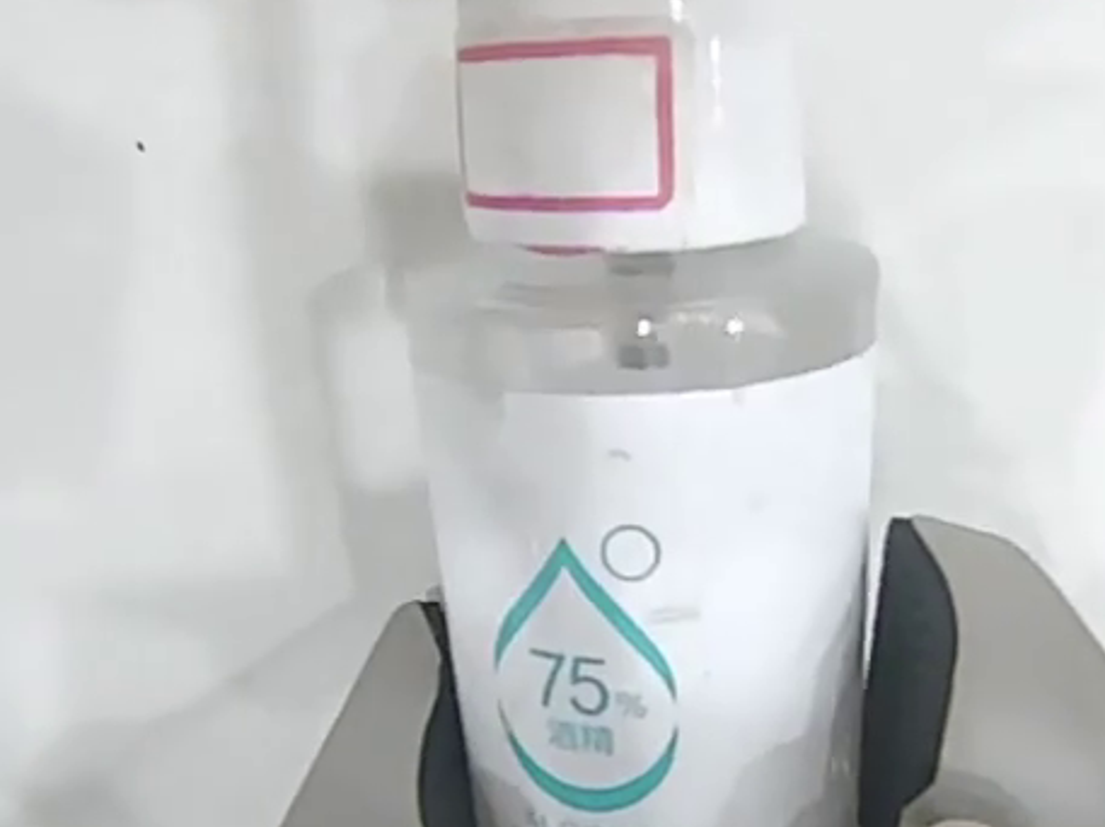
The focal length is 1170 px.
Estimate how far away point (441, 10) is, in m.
0.11
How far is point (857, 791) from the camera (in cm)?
10.8
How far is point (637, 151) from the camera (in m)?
0.09
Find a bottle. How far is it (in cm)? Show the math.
Location: (641, 363)
Endpoints: (417, 377), (871, 377)
Size in the image = 871 - 417 = 454 px
Real size ≈ 3.5 cm
Distance from the camera = focal length * real size / size in the image = 1170 * 3.5 / 454 = 9.0 cm
